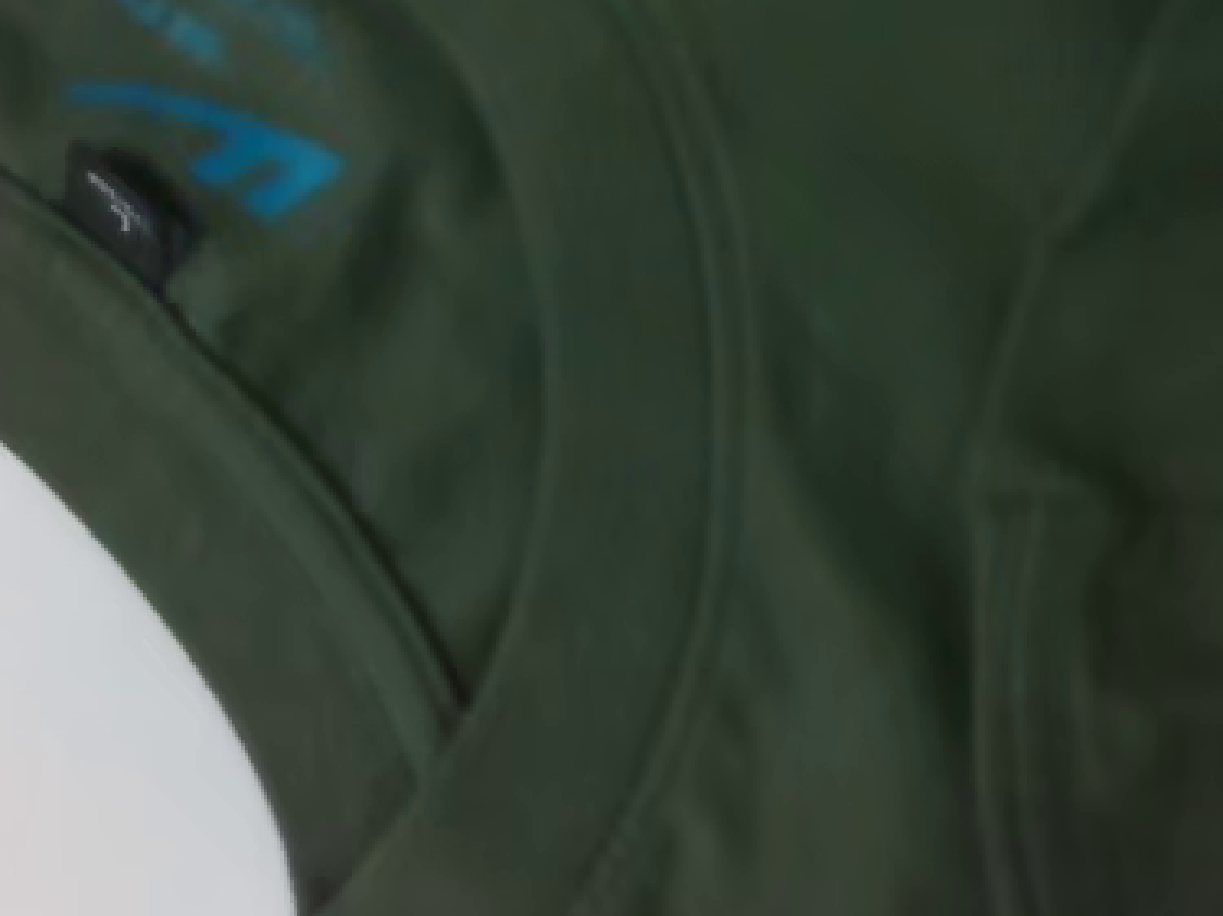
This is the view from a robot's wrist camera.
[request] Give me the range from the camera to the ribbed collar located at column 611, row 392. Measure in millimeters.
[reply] The camera is 229 millimeters from the ribbed collar located at column 611, row 392.
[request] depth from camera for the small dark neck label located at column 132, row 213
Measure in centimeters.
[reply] Roughly 24.0 centimeters.
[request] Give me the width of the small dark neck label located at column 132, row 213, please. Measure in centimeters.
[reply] 1.1 centimeters, roughly.
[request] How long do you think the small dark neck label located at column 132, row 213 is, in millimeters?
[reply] Probably 20 millimeters.
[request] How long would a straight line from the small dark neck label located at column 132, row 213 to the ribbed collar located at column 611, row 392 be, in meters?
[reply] Close to 0.063 meters.
